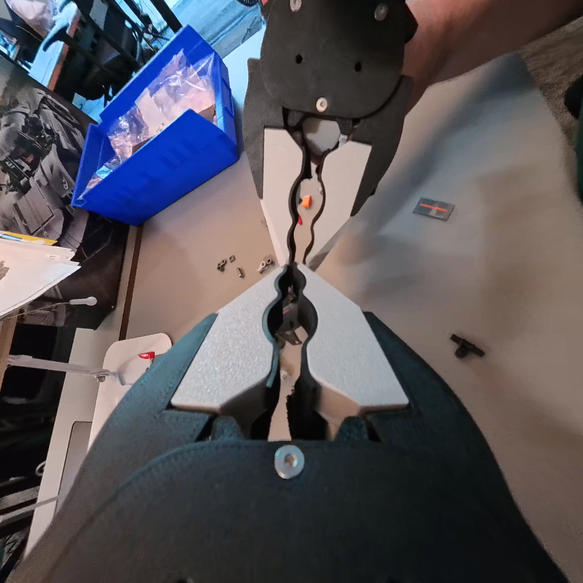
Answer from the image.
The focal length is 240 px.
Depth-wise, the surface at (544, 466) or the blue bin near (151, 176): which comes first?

The surface at (544, 466).

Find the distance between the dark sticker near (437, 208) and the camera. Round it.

Approximately 23 cm.

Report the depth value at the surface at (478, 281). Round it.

Approximately 20 cm.

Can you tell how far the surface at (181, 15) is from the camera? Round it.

Approximately 274 cm.

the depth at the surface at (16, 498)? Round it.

Approximately 144 cm.

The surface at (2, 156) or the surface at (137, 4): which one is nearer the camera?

The surface at (2, 156).

